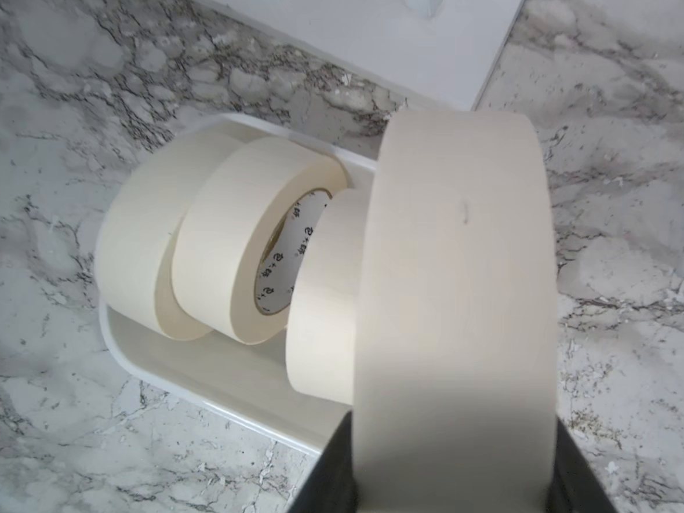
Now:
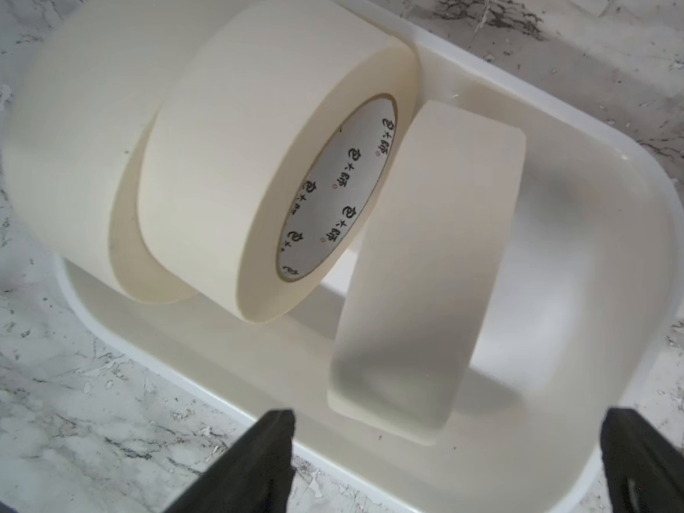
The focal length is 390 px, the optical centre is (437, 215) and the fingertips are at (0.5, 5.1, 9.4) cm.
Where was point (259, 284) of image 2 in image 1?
[245, 315]
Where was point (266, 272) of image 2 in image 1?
[249, 306]
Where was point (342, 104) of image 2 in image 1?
[290, 195]
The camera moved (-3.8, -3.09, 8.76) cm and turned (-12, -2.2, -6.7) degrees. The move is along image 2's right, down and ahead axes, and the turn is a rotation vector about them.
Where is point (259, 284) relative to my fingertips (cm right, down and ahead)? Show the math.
Same point in image 1: (245, 315)
Lens distortion: small, but non-square pixels can throw off triangulation
Estimated depth ≈ 12.5 cm
Right of the camera = (x − centre x) × depth ÷ focal length = (259 − 437) × 12.5 ÷ 390 = -5.7 cm
Down from the camera = (y − centre y) × depth ÷ focal length = (284 − 215) × 12.5 ÷ 390 = 2.2 cm
Offset = (right, down, depth) − fingertips = (-5.7, 2.2, 12.5) − (0.5, 5.1, 9.4) = (-6.2, -2.9, 3.1) cm
Between the fingers? no
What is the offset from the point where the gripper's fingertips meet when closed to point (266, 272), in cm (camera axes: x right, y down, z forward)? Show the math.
Same point in image 1: (249, 306)
Lens distortion: small, but non-square pixels can throw off triangulation
Estimated depth ≈ 12.6 cm
Right of the camera = (x − centre x) × depth ÷ focal length = (266 − 437) × 12.6 ÷ 390 = -5.5 cm
Down from the camera = (y − centre y) × depth ÷ focal length = (272 − 215) × 12.6 ÷ 390 = 1.8 cm
Offset = (right, down, depth) − fingertips = (-5.5, 1.8, 12.6) − (0.5, 5.1, 9.4) = (-6.0, -3.3, 3.2) cm
Between the fingers? no
